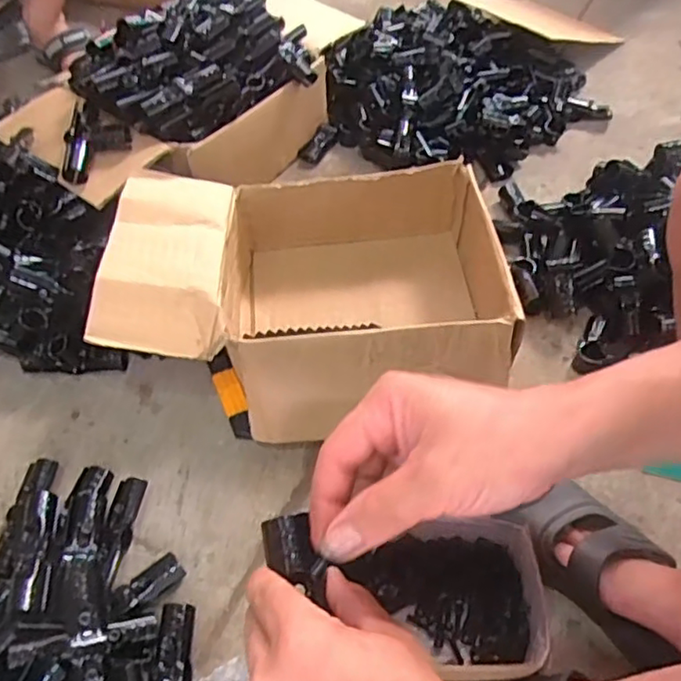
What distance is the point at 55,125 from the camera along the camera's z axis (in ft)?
3.285

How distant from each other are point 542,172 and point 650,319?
0.366 metres

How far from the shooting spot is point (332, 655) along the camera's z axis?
26.4 centimetres

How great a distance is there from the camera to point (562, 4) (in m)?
1.528

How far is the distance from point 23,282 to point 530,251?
0.698 metres

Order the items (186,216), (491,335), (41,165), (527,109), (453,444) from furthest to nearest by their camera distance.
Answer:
(527,109) > (41,165) > (186,216) > (491,335) > (453,444)

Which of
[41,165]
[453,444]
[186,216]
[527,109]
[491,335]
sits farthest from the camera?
[527,109]

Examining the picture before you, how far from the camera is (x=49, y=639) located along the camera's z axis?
59.7cm

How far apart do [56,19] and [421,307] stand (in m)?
1.129

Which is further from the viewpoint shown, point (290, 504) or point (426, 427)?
point (290, 504)

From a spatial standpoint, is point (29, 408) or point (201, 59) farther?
point (201, 59)

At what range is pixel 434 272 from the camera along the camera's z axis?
935 mm

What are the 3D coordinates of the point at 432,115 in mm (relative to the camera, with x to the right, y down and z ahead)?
(159, -388, 1078)

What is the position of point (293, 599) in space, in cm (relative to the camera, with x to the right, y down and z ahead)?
(-2.2, 12.4, 29.9)

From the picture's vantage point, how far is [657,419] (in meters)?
0.306

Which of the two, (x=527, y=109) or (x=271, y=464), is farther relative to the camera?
(x=527, y=109)

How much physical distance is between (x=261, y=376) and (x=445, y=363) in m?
0.208

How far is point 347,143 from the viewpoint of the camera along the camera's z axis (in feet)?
3.669

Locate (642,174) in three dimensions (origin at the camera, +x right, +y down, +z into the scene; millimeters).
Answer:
(458, -251, 949)

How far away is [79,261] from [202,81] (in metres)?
0.331

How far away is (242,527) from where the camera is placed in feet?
2.316

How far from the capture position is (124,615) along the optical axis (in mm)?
630

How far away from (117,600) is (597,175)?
85.6 cm
